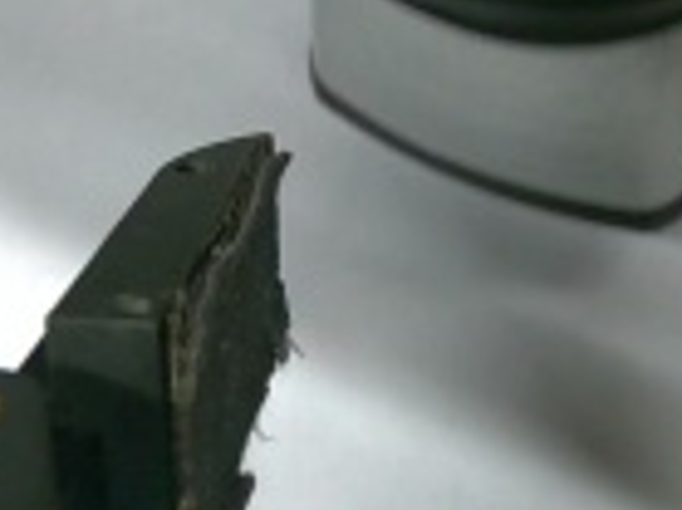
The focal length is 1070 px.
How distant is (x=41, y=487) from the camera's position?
61 mm

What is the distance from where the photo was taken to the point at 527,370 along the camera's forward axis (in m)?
0.14

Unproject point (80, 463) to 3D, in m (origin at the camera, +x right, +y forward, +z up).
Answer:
(-0.016, 0.072, -0.013)

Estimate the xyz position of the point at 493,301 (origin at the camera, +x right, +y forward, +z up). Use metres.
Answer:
(0.020, 0.141, -0.006)

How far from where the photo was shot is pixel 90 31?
16.1cm

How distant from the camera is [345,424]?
0.462ft

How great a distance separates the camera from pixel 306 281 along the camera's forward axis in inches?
5.76

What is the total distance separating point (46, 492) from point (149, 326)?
0.01 m

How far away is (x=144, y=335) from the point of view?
0.227 ft

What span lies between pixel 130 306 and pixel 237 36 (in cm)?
9.3

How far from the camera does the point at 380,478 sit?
139 mm

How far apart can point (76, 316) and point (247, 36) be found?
0.308ft

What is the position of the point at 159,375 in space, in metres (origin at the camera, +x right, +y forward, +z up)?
(-0.011, 0.070, -0.007)

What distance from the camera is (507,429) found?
137 millimetres

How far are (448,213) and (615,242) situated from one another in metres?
0.02

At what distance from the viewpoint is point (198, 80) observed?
156mm
